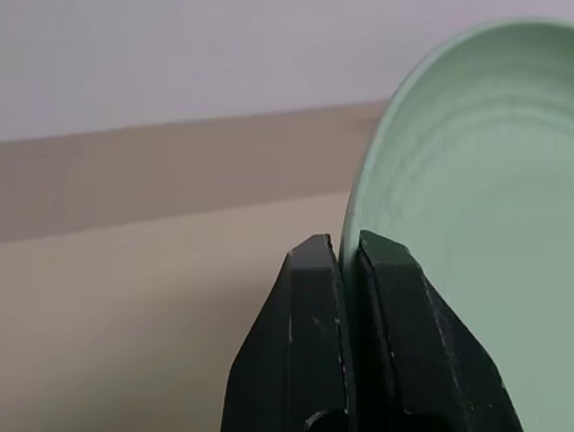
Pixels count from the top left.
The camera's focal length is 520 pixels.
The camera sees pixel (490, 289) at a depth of 13.4 centimetres.
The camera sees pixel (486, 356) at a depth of 6.7 centimetres.
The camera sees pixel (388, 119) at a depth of 11.8 centimetres.
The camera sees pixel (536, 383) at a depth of 13.0 centimetres.
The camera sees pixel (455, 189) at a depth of 13.8 centimetres.
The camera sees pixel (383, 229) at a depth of 11.9 centimetres.
